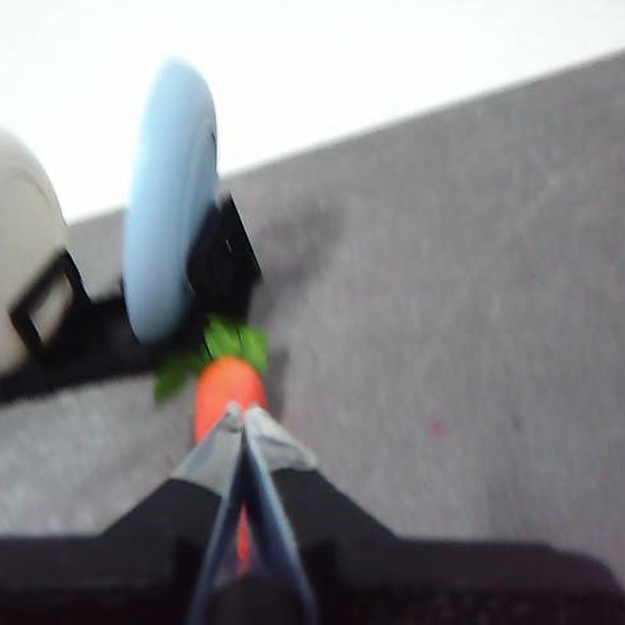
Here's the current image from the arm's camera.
The along-axis distance from the fingertips to the carrot at pixel [228, 384] works out to 18 centimeters.
Relative to the jaws, the side-to-side position of the carrot at pixel [228, 384] is 1 centimeter left.
